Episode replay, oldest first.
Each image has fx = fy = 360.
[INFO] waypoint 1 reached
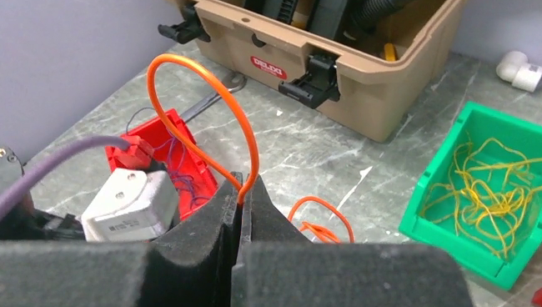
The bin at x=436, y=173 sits 42.2 cm from the camera.
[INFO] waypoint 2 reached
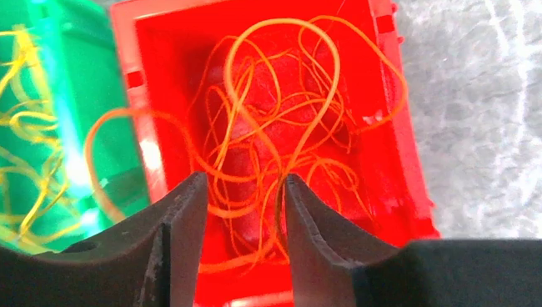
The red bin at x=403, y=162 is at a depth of 15.6 cm.
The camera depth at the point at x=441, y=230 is 24.0 cm.
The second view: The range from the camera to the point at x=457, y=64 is 22.8 cm.
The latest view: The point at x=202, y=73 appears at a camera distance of 22.1 cm.
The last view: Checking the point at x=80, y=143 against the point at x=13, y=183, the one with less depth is the point at x=80, y=143.
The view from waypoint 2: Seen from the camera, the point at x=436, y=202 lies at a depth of 23.8 cm.
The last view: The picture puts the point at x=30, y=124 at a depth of 22.6 cm.
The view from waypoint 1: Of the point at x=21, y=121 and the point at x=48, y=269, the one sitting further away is the point at x=21, y=121.
